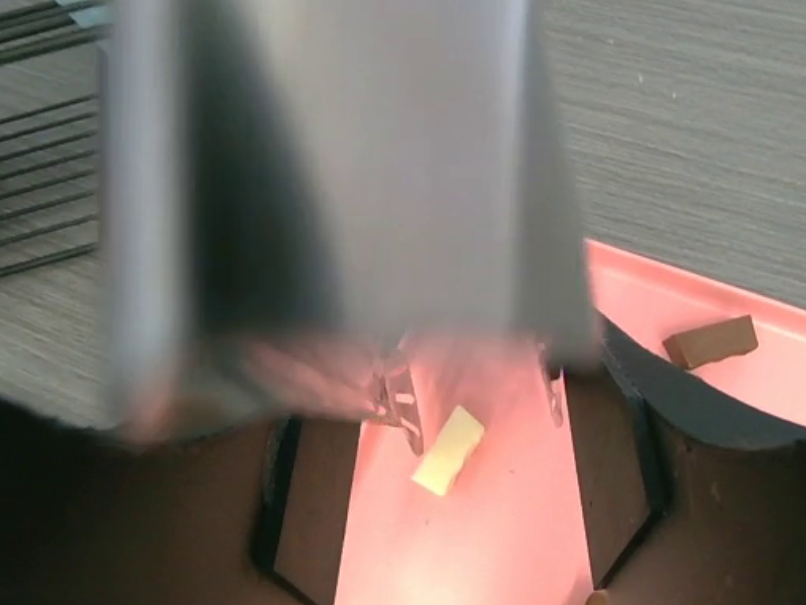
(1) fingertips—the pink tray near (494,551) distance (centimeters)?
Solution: 15.5 centimeters
